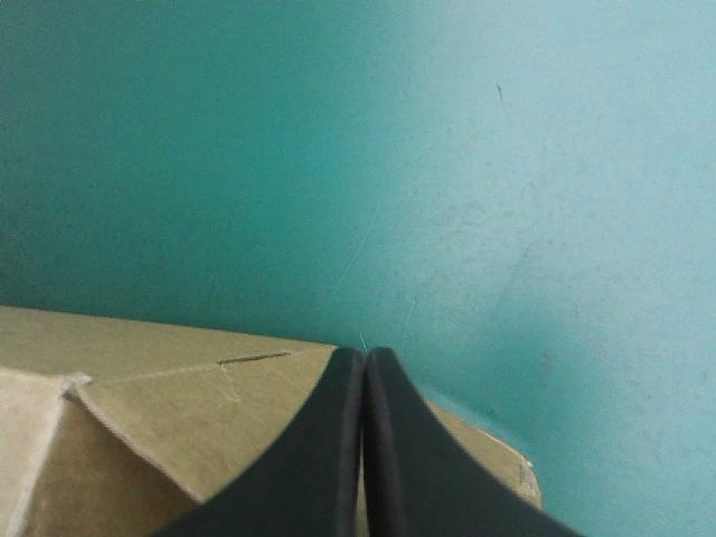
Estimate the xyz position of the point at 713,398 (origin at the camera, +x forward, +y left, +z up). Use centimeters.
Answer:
(25.2, -16.1, -7.1)

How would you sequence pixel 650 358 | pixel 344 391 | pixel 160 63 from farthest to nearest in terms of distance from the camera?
pixel 160 63 > pixel 650 358 > pixel 344 391

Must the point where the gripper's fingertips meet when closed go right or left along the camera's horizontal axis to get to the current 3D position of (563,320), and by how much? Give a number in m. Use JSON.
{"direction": "right", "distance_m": 0.101}

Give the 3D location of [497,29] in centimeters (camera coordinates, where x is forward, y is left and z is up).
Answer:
(30.1, -7.6, 11.5)

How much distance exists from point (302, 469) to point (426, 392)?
0.226 meters

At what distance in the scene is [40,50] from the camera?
392mm

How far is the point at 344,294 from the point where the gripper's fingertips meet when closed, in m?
0.188

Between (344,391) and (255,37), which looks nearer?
(344,391)

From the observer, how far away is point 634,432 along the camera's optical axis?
0.260 metres

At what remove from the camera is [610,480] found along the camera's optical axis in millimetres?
261

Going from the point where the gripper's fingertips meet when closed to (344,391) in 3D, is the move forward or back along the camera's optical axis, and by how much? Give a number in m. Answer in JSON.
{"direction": "back", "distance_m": 0.026}

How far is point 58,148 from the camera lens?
1.239 ft

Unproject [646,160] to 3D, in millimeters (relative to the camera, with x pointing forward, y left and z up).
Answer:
(272, -141, 40)

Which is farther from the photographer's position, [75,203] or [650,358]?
[75,203]

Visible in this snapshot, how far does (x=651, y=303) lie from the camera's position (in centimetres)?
26.4

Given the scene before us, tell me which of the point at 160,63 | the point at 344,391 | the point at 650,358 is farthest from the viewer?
the point at 160,63

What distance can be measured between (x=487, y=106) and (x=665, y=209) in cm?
10.1

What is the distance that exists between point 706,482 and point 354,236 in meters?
0.203

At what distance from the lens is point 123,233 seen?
35.6 cm

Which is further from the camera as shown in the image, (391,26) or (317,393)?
(391,26)

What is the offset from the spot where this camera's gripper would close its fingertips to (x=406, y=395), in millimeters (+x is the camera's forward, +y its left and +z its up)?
(-26, -7, 5)

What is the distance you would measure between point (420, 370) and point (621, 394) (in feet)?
0.315

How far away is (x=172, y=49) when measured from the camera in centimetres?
36.2

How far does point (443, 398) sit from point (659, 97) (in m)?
0.184

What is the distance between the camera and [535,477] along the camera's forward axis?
10.60 inches

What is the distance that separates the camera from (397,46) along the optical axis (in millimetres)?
317

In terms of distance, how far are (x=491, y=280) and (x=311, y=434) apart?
0.218 meters
